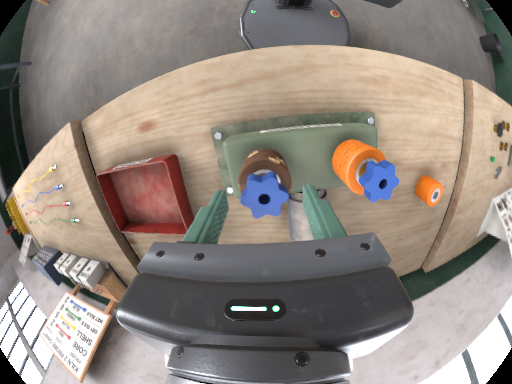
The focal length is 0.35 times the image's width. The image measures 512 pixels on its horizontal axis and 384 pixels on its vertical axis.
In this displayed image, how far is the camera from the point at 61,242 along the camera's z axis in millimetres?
453

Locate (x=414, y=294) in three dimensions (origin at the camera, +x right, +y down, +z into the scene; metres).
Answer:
(0.541, 0.350, 0.374)

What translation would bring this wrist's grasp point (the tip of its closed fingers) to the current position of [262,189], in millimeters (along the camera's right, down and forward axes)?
(-2, -7, -7)

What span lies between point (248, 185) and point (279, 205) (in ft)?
0.111

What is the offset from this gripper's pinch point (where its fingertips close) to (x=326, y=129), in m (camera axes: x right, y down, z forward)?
(0.084, -0.086, 0.051)

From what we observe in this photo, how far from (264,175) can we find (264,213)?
3.5cm

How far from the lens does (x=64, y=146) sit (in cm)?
26.2

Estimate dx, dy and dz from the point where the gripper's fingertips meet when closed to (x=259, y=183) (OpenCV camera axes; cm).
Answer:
(-0.5, -1.2, -0.9)

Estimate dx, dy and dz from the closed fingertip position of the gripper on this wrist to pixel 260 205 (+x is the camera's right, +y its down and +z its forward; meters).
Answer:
(-0.004, 0.008, 0.000)

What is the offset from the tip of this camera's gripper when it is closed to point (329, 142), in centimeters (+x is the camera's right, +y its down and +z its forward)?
(8.9, -7.0, 5.6)

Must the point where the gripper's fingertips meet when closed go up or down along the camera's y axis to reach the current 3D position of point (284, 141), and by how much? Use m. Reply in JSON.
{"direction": "up", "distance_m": 0.069}

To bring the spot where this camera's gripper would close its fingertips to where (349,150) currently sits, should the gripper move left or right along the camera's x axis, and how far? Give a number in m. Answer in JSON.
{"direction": "right", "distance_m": 0.099}

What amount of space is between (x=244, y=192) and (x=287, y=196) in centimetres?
4.0

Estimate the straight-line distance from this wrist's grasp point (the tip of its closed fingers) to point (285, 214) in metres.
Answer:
0.191

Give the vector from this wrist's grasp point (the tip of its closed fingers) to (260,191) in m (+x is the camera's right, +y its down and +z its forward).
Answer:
(-0.004, -0.005, -0.006)

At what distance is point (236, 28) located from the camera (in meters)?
0.766

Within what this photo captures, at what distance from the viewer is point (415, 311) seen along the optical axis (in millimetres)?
321

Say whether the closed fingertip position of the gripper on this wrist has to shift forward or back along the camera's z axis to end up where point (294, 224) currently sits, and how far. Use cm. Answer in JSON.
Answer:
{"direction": "forward", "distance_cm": 12.3}

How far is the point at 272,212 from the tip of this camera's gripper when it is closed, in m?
0.017

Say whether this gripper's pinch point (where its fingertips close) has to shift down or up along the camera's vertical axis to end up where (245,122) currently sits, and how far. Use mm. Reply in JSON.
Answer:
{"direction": "up", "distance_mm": 112}
